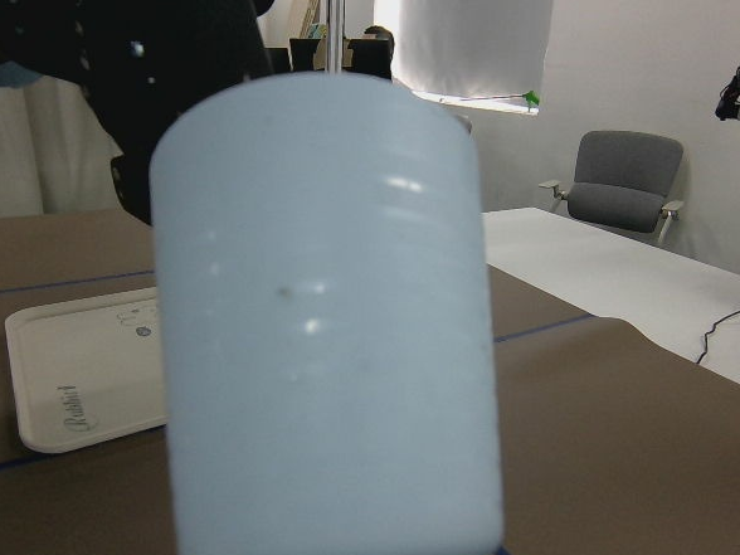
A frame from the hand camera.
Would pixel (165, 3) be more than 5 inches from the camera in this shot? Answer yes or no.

yes

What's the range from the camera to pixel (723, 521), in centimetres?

I'd estimate 45.8 centimetres.

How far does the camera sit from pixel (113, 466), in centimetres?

48.1 centimetres from the camera.

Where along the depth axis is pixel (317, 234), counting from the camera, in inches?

I'd estimate 4.3 inches.

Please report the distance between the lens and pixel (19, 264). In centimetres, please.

Looks like 88.5 centimetres.

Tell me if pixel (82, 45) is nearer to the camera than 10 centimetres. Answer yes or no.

no

